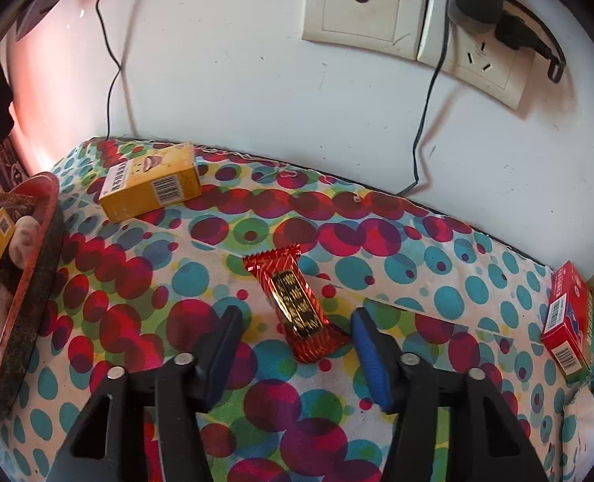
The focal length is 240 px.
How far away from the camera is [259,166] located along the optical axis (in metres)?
0.214

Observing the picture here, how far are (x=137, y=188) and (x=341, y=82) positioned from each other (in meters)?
0.177

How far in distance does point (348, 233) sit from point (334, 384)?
3.95 inches

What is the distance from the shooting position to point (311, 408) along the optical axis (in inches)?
3.76

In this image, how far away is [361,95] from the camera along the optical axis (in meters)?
0.158

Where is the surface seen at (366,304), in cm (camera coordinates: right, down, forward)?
(4.0, 3.7, 13.2)

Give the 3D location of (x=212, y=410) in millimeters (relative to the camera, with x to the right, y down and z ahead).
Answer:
(-41, 82, 91)

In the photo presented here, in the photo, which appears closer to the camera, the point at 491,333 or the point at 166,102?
the point at 491,333

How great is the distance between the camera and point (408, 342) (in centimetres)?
11.8

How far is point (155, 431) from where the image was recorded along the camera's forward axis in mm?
76

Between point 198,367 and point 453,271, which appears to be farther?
point 453,271

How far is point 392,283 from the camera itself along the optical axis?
5.61 inches

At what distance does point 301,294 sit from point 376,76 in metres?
0.161

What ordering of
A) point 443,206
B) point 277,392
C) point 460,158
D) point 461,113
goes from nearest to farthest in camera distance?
point 277,392 → point 461,113 → point 460,158 → point 443,206

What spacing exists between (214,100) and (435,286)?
253 millimetres

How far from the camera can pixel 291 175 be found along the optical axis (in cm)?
20.7

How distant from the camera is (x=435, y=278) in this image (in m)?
0.146

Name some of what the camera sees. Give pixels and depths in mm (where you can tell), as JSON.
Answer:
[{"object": "dotted cloth", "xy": [280, 407], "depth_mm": 95}, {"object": "red carton", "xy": [567, 321]}]
